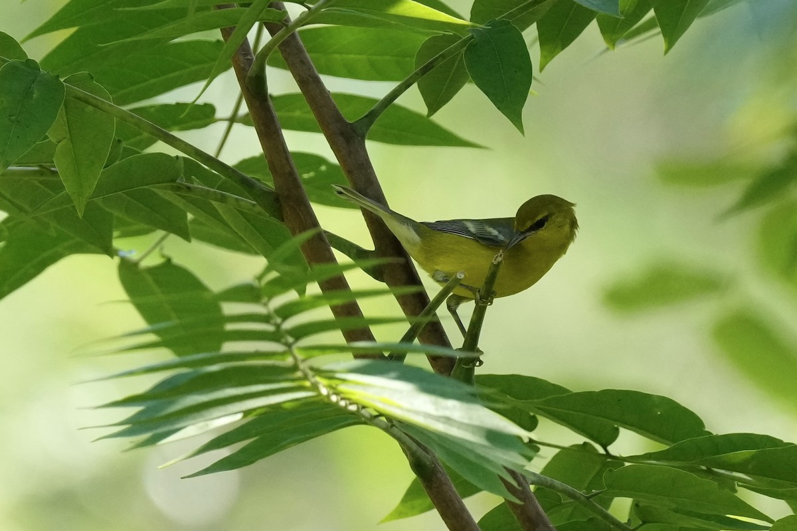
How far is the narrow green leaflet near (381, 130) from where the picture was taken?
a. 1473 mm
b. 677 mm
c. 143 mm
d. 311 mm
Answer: b
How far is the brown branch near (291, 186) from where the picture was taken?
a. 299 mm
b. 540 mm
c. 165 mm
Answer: b
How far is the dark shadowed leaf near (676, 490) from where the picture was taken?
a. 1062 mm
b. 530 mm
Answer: b
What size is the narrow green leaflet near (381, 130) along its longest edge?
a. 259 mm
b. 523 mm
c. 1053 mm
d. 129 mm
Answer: d
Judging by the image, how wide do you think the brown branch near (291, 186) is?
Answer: 12 mm
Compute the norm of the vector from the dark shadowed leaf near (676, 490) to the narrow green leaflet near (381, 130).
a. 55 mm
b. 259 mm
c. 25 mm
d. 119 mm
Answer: b
